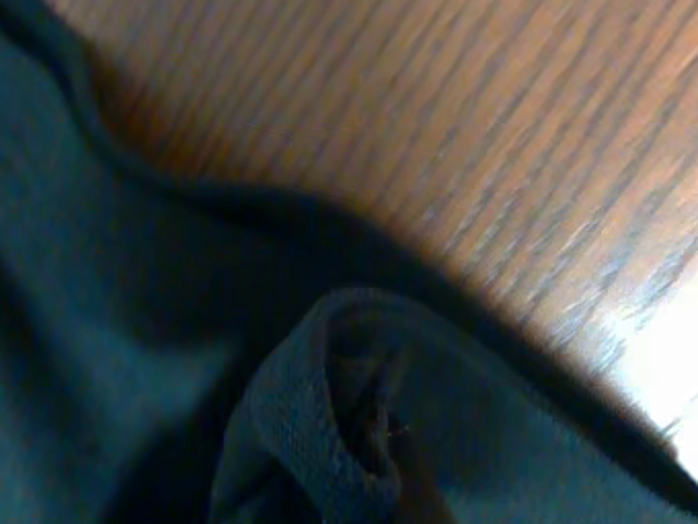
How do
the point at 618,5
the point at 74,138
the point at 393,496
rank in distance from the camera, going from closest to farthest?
the point at 393,496, the point at 618,5, the point at 74,138

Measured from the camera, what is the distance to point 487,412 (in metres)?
0.13

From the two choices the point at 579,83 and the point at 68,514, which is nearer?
the point at 579,83

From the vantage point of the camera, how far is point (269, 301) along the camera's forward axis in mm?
135

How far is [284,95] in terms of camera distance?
5.11 inches

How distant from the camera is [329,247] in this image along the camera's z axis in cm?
13.3

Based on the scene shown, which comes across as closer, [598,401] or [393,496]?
[393,496]

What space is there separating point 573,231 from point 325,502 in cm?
7.4

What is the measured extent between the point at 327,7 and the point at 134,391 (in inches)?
3.44

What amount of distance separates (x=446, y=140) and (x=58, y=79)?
0.267 feet

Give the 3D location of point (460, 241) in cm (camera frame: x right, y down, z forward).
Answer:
(2.2, -0.4, 12.9)

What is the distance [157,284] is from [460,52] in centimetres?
7.6

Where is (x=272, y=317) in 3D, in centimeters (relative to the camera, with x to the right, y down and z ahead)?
(-1.6, 1.1, 13.6)

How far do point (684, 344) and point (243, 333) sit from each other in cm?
8.5

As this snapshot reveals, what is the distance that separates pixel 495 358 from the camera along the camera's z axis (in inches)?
5.18

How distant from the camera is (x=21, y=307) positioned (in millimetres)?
141

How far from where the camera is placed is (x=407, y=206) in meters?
0.13

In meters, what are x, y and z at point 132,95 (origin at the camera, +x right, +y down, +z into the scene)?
(-0.045, -0.034, 0.135)

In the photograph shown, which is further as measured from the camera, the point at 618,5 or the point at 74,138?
the point at 74,138

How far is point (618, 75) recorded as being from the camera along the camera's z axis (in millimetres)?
118

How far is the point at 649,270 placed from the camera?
0.12 metres

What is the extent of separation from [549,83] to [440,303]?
46 mm

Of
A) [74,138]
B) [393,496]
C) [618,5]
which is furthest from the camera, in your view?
[74,138]
